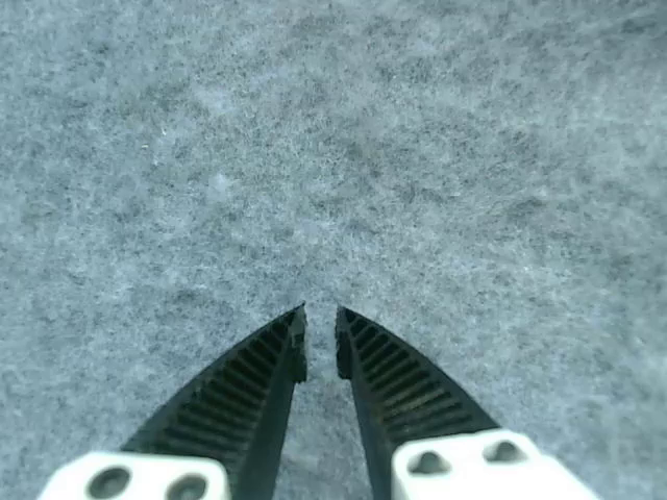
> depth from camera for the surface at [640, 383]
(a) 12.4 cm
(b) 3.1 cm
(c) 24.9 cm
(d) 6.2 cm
(a) 12.4 cm
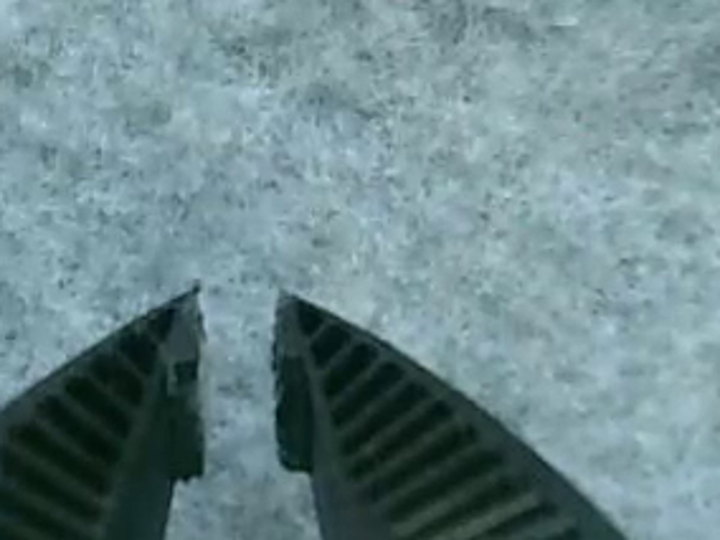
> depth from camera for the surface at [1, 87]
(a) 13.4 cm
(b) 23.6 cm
(a) 13.4 cm
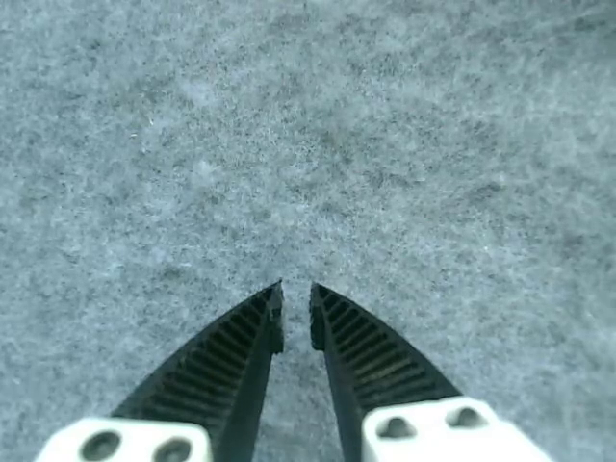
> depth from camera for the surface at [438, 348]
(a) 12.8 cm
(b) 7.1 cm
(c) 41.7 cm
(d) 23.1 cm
(a) 12.8 cm
